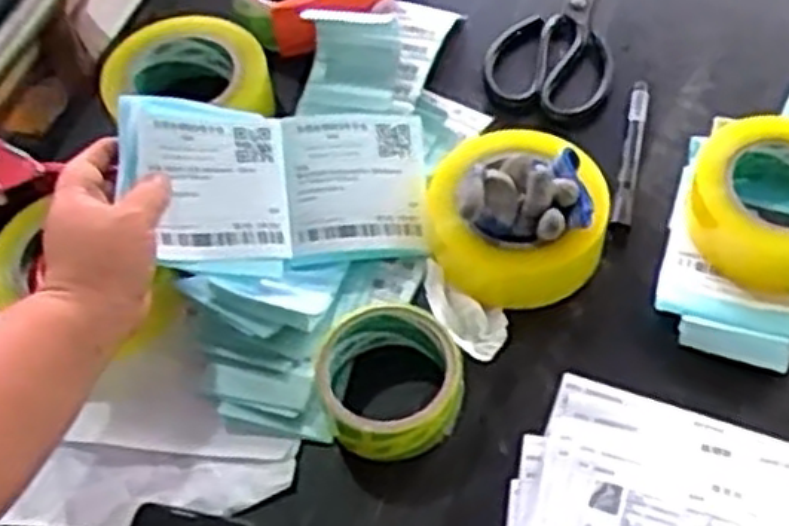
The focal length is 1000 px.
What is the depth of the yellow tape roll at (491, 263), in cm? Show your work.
Edge pixels: (421, 216), (609, 216)
True size parallel to the image plane ≈ 13.4 cm
Size in pixels = 609 − 421 = 188 px
Depth = focal length × true size / size in pixels = 1000 × 13.4 / 188 = 71.3 cm
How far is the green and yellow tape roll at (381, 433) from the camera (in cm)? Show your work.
Edge pixels: (390, 302), (390, 463)
True size parallel to the image plane ≈ 10.1 cm
Size in pixels = 463 − 302 = 161 px
Depth = focal length × true size / size in pixels = 1000 × 10.1 / 161 = 62.7 cm
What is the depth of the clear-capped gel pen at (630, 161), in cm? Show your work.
Edge pixels: (642, 81), (617, 243)
True size parallel to the image plane ≈ 12.5 cm
Size in pixels = √((642 − 617)² + (243 − 81)²) = 164 px
Depth = focal length × true size / size in pixels = 1000 × 12.5 / 164 = 76.2 cm
